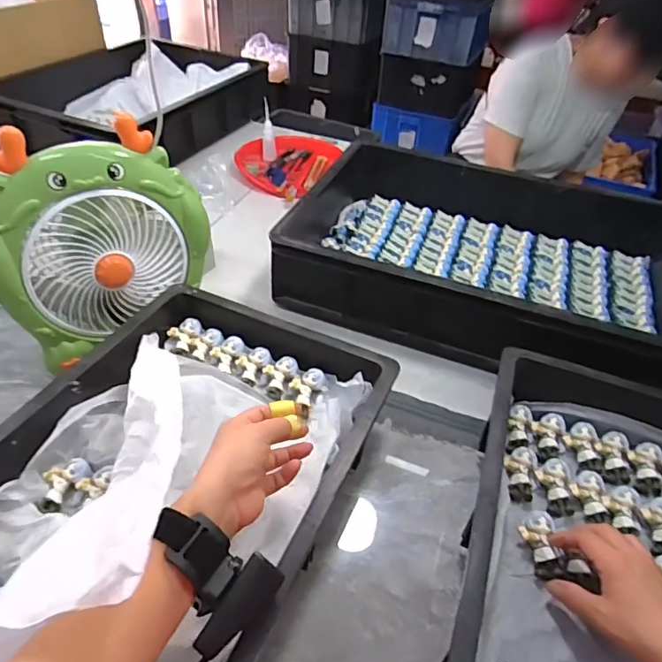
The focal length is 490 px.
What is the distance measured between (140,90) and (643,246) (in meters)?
1.079

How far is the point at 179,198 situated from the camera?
0.586 meters

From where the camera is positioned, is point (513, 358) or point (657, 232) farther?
point (657, 232)

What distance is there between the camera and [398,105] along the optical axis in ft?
6.723

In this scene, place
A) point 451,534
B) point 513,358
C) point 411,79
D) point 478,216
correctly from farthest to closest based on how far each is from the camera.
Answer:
point 411,79, point 478,216, point 513,358, point 451,534

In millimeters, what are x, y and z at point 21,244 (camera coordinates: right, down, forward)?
(-320, -89, 503)

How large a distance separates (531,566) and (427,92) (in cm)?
190.2

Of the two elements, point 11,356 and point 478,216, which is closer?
point 11,356

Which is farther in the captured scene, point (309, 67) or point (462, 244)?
point (309, 67)

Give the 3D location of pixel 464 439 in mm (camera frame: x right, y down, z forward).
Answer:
(161, 133, 595)

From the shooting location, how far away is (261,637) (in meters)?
0.344

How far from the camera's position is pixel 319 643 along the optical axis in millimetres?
412

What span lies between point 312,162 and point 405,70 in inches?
44.08

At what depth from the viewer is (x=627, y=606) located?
14.29 inches

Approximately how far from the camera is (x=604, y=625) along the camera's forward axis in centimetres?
37.4

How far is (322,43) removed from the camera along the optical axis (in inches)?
84.33

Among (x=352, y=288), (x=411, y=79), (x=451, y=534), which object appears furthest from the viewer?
(x=411, y=79)

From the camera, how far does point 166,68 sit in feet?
4.261

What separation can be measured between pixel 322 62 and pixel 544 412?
205.0cm

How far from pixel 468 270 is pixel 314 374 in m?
0.365

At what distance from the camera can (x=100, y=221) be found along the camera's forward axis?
0.546 m

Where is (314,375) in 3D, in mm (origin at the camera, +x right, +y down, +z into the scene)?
(-21, 54, 582)

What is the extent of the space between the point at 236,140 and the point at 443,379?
0.760 m
